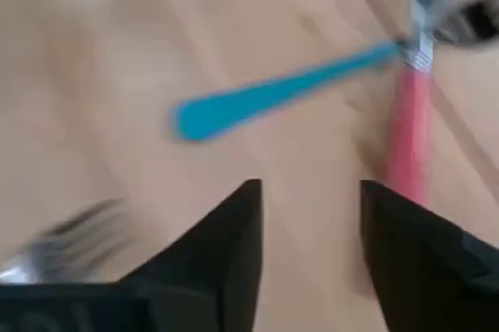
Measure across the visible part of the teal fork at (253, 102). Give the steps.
Physical size ~ 10.5 cm
Edge pixels: (173, 127), (389, 62)
Size in the image = sqrt((389 - 173)**2 + (127 - 62)**2) = 226 px
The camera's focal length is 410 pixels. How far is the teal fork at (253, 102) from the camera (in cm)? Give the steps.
Depth = focal length * physical size / size in the image = 410 * 10.5 / 226 = 19.0 cm
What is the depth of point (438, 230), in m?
0.075
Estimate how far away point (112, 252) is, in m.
0.173
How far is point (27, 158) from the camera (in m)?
0.185
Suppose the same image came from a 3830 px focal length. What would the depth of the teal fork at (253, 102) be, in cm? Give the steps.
Depth = focal length * physical size / size in the image = 3830 * 10.5 / 226 = 177.9 cm
